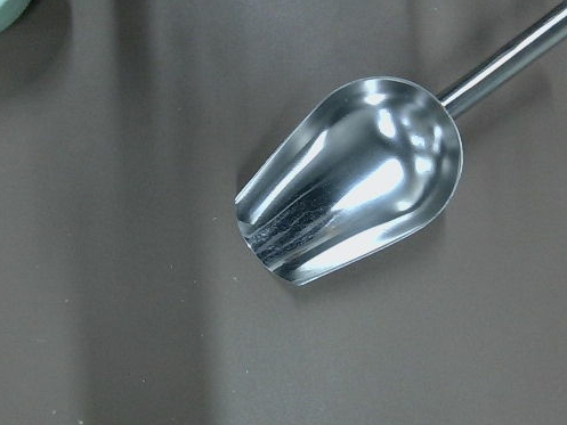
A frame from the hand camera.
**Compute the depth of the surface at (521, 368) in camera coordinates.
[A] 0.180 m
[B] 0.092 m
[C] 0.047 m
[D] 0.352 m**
D

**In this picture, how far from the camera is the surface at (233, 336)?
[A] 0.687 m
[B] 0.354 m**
B

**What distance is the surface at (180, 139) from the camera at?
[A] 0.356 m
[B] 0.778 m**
A

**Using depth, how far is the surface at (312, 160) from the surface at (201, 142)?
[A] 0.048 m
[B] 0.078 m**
B

